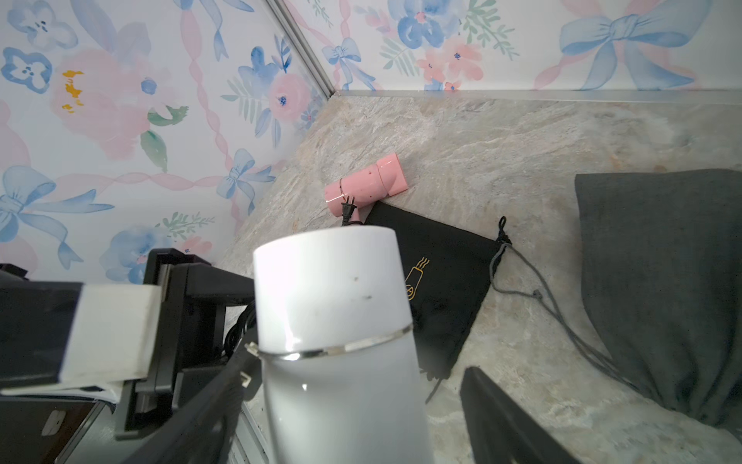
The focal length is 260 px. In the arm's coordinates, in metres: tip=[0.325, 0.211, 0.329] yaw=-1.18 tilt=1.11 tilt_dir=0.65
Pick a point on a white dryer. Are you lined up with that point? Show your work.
White dryer: at (329, 289)
Going straight down, the gripper lands at: (470, 407)
Error right in the picture ≈ 0.006 m, ignoring height (the point only appears left of the landing spot because of the viewpoint)
Error up in the picture ≈ 0.021 m
Picture right, in the arm's axes = (cos(yaw), sin(yaw)) = (cos(-1.18), sin(-1.18)) = (0.381, -0.925)
Picture up, in the arm's axes = (-sin(yaw), cos(yaw)) = (0.925, 0.381)
Move = error right × picture right + error up × picture up = 0.006 × (0.381, -0.925) + 0.021 × (0.925, 0.381) = (0.022, 0.002) m
Target = tip + move = (0.325, 0.211) + (0.022, 0.002) = (0.347, 0.213) m
Distance to move = √(0.022² + 0.002²) = 0.022 m
Lined up (within 0.02 m)? 0.022 ≥ 0.02, so no
